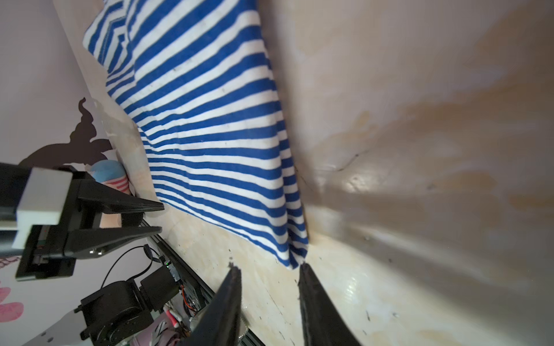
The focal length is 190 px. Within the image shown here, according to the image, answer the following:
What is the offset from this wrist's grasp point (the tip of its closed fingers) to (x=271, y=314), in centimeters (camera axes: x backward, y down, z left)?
(-9.9, 8.6, 0.0)

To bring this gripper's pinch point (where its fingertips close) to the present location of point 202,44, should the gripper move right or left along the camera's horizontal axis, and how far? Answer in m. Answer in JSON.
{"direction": "left", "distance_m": 0.032}

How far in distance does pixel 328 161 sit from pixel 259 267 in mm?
127

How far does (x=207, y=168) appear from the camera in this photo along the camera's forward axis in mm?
137

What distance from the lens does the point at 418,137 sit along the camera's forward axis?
0.067 m

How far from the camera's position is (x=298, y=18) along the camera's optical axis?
3.07 inches

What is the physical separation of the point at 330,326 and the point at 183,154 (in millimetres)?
141

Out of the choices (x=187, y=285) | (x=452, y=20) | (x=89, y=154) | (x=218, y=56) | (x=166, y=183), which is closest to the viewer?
(x=452, y=20)

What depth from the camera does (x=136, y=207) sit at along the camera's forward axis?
24.0cm

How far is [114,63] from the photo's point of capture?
7.24 inches

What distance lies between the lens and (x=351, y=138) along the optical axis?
0.269 ft

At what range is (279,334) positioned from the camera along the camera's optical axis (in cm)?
19.7

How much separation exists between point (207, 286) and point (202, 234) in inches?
5.06

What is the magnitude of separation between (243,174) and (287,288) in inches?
4.08

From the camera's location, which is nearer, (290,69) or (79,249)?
(290,69)

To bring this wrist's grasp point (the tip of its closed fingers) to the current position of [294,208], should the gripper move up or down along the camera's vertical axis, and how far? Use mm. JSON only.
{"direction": "up", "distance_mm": 30}

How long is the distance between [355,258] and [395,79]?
0.081 meters

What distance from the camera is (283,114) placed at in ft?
0.328

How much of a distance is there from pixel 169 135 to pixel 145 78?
0.042 metres

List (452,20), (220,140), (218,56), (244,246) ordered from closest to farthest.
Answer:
(452,20) → (218,56) → (220,140) → (244,246)

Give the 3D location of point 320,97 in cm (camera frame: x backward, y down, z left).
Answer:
(-8.5, -2.9, -2.2)

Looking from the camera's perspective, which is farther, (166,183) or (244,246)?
(166,183)

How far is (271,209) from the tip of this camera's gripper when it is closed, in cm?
3.1

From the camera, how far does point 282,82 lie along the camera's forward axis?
3.65 inches

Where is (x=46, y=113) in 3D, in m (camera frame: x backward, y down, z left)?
(-0.475, -0.126, 0.551)

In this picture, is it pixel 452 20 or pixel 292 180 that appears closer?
pixel 452 20

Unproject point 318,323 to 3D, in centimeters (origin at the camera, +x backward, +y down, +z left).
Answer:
(-6.6, 5.0, -1.6)
